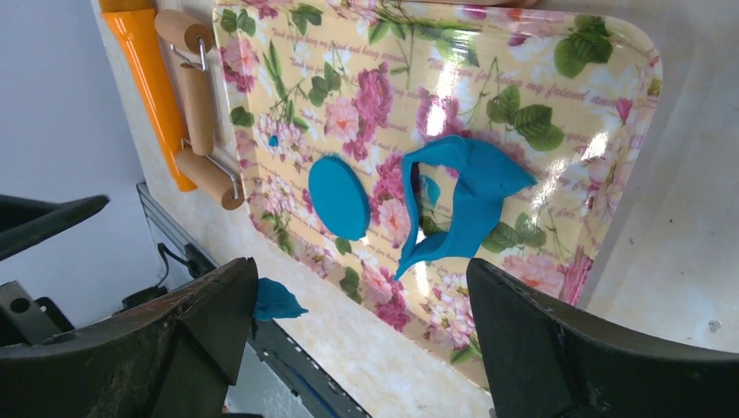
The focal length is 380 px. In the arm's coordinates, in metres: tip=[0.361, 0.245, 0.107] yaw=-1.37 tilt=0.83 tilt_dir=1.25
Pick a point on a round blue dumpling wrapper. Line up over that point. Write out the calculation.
Round blue dumpling wrapper: at (335, 186)
Going straight down, the gripper lands at: (451, 207)
Offset right in the image ≈ -0.103 m
Offset up in the image ≈ -0.026 m (as if seen from straight overhead; perspective puts the point's pixel above the landing spot)
Image right, in the arm's axes = (cos(yaw), sin(yaw)) = (cos(-1.37), sin(-1.37)) = (0.199, -0.980)
Image up, in the arm's axes = (-sin(yaw), cos(yaw)) = (0.980, 0.199)
Move = offset right · image right + offset up · image up = -0.103 · (0.199, -0.980) + (-0.026) · (0.980, 0.199) = (-0.046, 0.096) m
Target = tip + move = (0.361, 0.245) + (-0.046, 0.096) = (0.315, 0.341) m
Length of the move = √((-0.046)² + 0.096²) = 0.106 m
Lined up already (within 0.02 m)? 0.106 ≥ 0.02, so no
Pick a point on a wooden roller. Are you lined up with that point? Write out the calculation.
Wooden roller: at (213, 182)
Going straight down, the gripper lands at: (451, 207)
Offset right in the image ≈ -0.280 m
Offset up in the image ≈ -0.074 m (as if seen from straight overhead; perspective puts the point's pixel above the landing spot)
Image right, in the arm's axes = (cos(yaw), sin(yaw)) = (cos(-1.37), sin(-1.37)) = (0.199, -0.980)
Image up, in the arm's axes = (-sin(yaw), cos(yaw)) = (0.980, 0.199)
Move = offset right · image right + offset up · image up = -0.280 · (0.199, -0.980) + (-0.074) · (0.980, 0.199) = (-0.128, 0.260) m
Target = tip + move = (0.361, 0.245) + (-0.128, 0.260) = (0.233, 0.505) m
Length of the move = √((-0.128)² + 0.260²) = 0.290 m
Lined up (within 0.02 m)? 0.290 ≥ 0.02, so no
